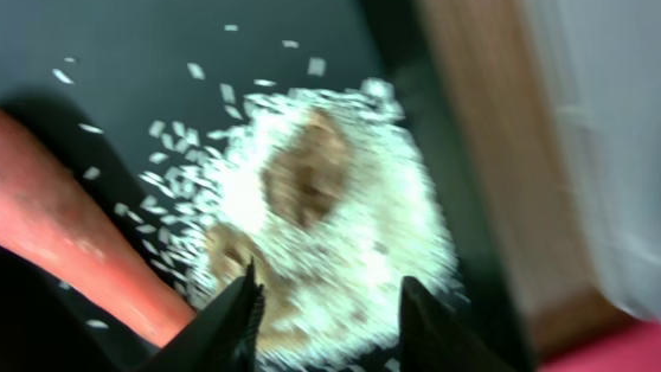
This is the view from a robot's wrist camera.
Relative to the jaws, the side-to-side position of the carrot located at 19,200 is 0.10 meters to the left.
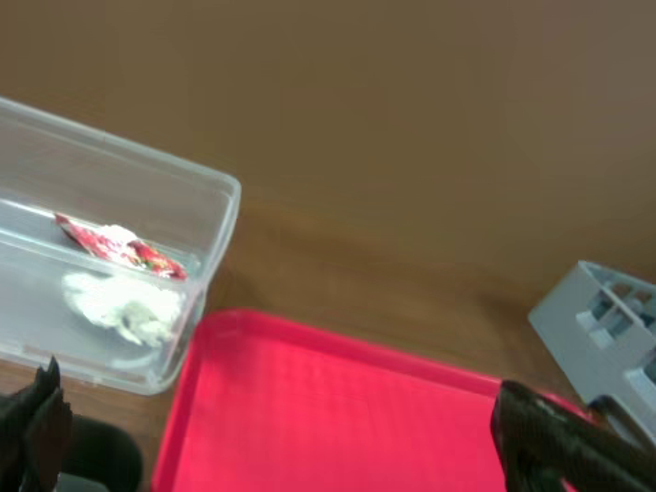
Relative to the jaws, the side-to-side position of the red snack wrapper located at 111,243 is 0.16 meters to the left.
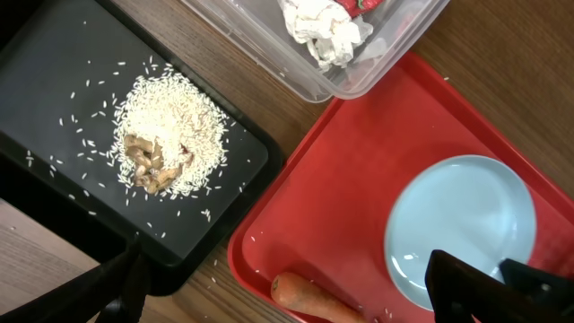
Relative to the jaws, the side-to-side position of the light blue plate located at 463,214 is 0.21 meters to the right.
